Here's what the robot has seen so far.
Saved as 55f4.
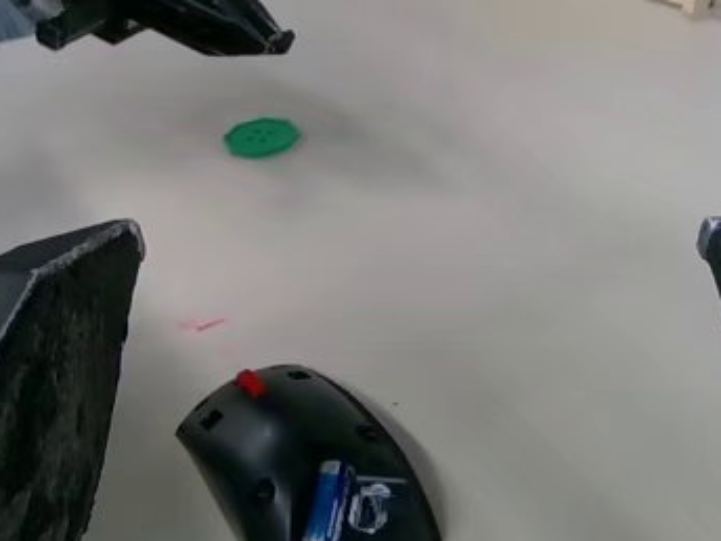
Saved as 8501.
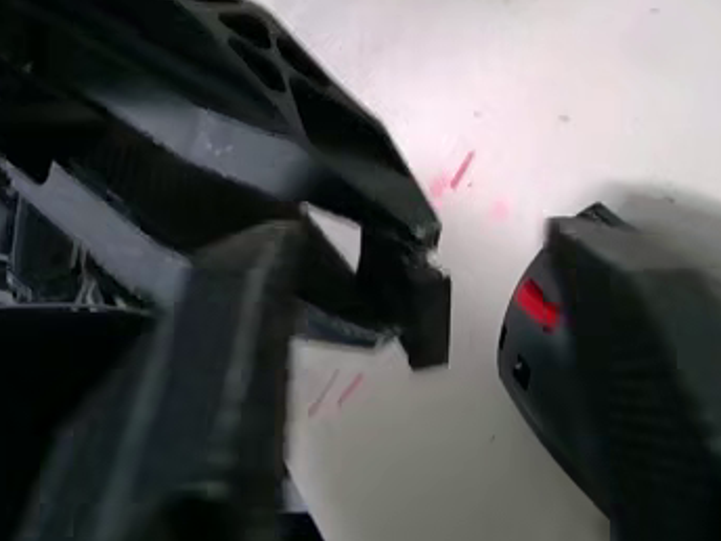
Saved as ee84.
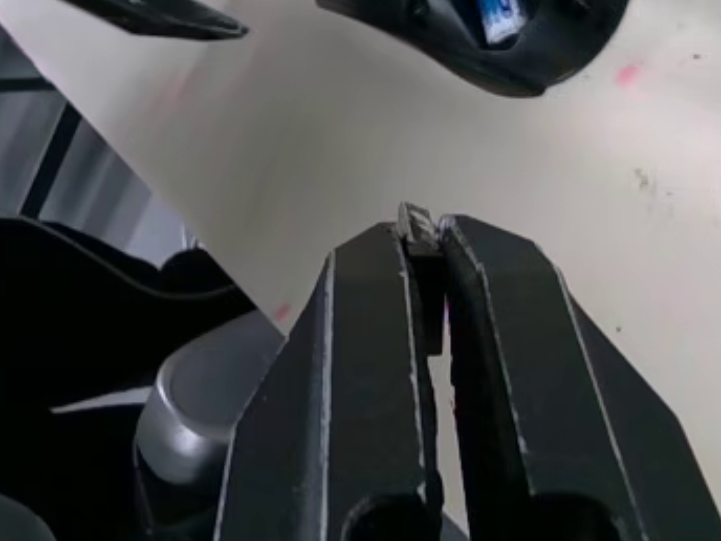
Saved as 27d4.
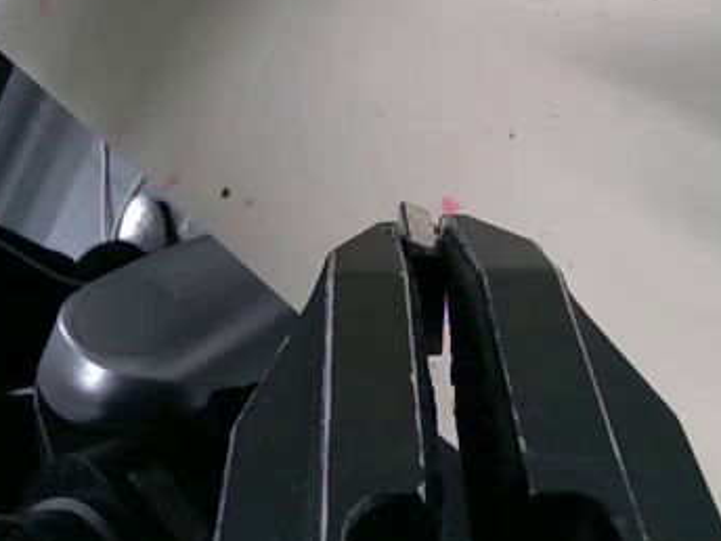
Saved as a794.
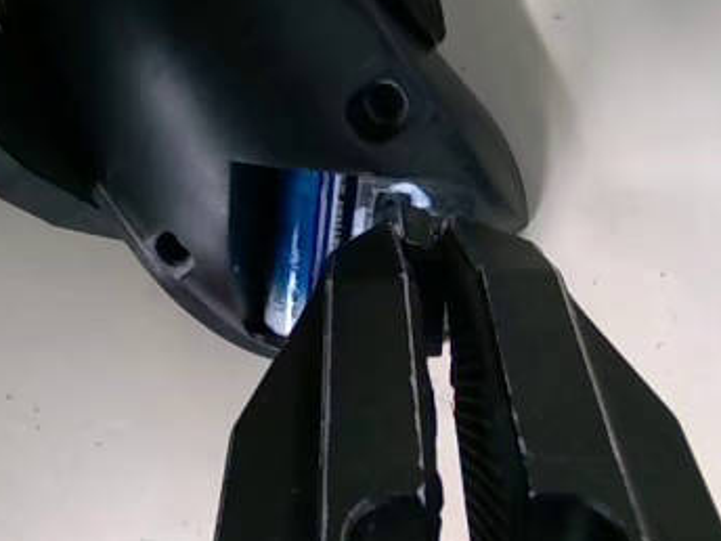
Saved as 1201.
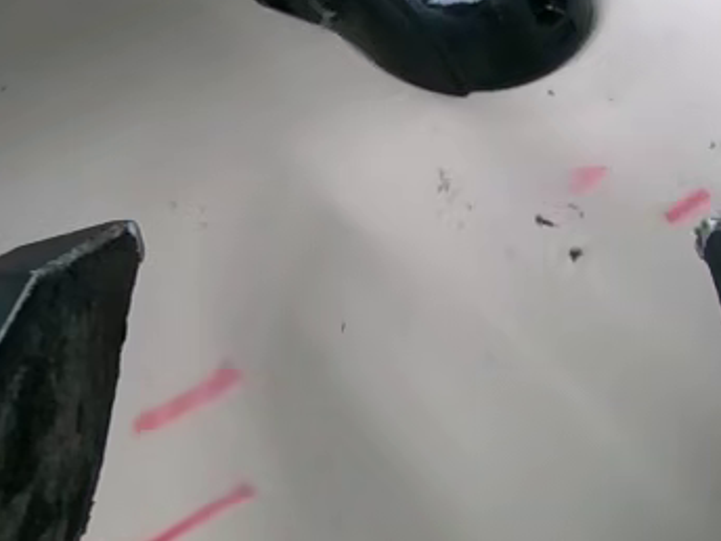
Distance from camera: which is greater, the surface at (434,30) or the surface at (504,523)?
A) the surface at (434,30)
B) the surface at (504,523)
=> A)
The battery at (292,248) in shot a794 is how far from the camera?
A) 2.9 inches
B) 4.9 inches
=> B)
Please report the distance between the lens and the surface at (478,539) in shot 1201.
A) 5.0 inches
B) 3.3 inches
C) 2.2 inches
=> A)
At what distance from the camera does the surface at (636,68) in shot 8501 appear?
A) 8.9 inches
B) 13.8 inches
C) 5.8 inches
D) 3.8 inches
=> A)
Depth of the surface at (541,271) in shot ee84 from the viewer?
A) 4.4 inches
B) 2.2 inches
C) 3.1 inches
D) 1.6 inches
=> C)
